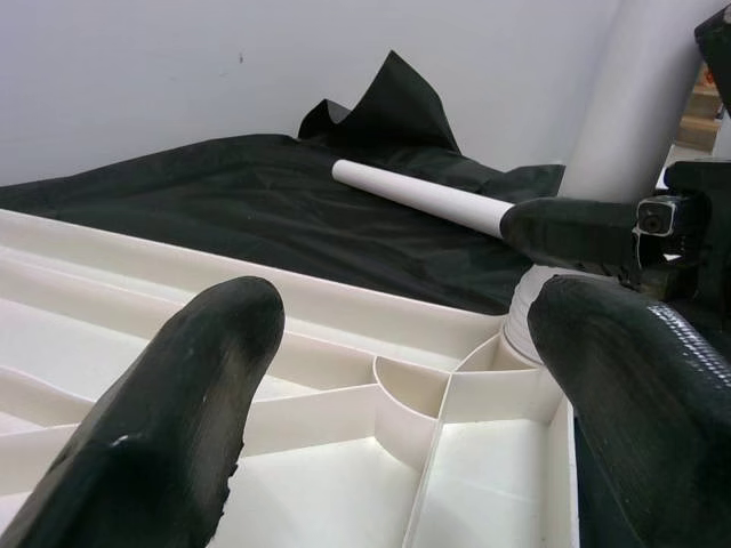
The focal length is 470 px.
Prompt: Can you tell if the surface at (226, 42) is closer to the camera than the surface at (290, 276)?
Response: No.

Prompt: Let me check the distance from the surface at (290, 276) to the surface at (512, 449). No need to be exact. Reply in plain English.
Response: I get 16 centimetres.

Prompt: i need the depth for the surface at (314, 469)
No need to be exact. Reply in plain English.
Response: It's roughly 21 centimetres from the lens.

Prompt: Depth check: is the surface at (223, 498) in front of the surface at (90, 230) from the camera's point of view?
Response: Yes.

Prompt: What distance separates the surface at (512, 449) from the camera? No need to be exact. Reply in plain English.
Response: Approximately 22 centimetres.

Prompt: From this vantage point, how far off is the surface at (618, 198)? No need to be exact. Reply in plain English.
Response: The surface at (618, 198) sits about 19 centimetres away.

